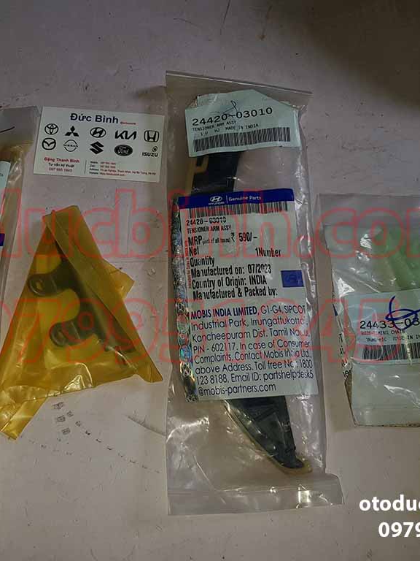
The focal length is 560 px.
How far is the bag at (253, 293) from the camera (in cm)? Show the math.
Edges: (253, 82), (253, 512)
Real size: about 28.5 cm
Size in pixels = 512 - 82 = 430 px
Depth = focal length * real size / size in pixels = 560 * 28.5 / 430 = 37.1 cm
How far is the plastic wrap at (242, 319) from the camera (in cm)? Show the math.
Edges: (228, 80), (256, 512)
Real size: about 28.7 cm
Size in pixels = sqrt((256 - 228)^2 + (512 - 80)^2) = 433 px
Depth = focal length * real size / size in pixels = 560 * 28.7 / 433 = 37.1 cm
